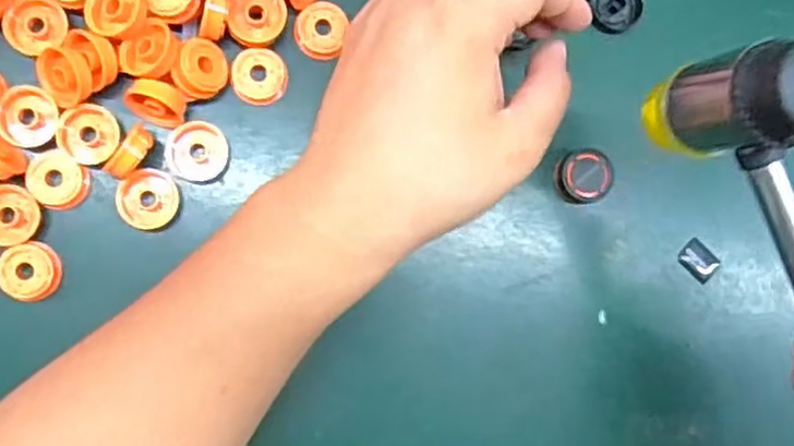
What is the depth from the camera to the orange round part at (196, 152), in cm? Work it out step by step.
Edges: (164, 152), (230, 152)
Physical size across the view ≈ 2.9 cm
Size in the image = 230 − 164 = 66 px
Focal length ≈ 760 px
Distance = focal length × physical size / size in the image = 760 × 2.9 / 66 = 33.4 cm
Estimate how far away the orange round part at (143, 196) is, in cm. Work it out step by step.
Edges: (114, 200), (180, 200)
Physical size across the view ≈ 2.9 cm
Size in the image = 180 − 114 = 66 px
Distance = focal length × physical size / size in the image = 760 × 2.9 / 66 = 33.4 cm
